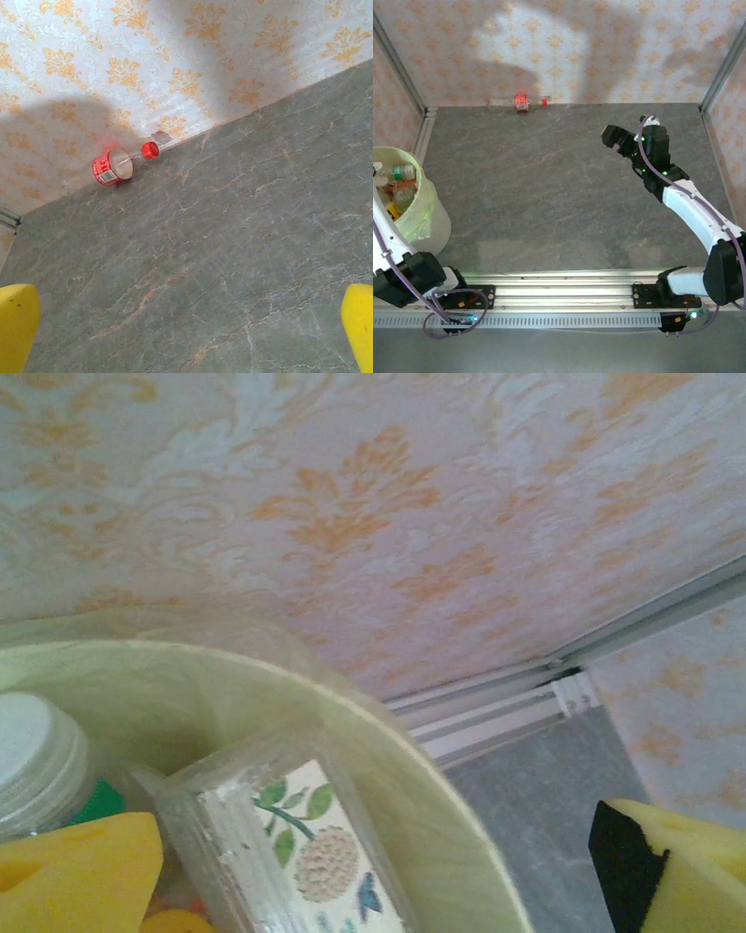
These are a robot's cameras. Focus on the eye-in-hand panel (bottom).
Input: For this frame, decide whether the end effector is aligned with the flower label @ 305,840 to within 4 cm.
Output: no
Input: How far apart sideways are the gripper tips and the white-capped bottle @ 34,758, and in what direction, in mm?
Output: left 97 mm
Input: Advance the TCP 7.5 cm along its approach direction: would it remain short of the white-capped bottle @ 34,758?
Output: no
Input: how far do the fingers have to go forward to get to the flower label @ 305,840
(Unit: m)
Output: about 0.036 m
